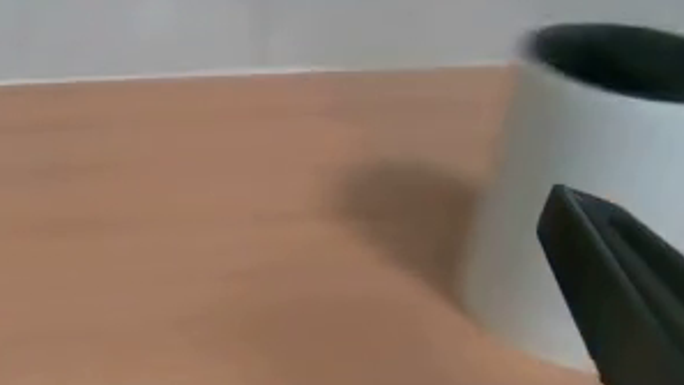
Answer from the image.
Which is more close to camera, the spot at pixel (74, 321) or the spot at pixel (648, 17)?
the spot at pixel (74, 321)
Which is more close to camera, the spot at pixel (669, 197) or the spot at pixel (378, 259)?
the spot at pixel (669, 197)
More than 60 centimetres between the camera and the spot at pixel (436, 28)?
yes
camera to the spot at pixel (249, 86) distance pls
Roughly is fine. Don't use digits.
ninety-six centimetres
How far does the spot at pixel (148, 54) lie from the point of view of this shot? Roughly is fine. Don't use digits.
ninety-four centimetres
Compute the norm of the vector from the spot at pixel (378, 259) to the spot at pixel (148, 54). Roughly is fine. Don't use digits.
forty-six centimetres
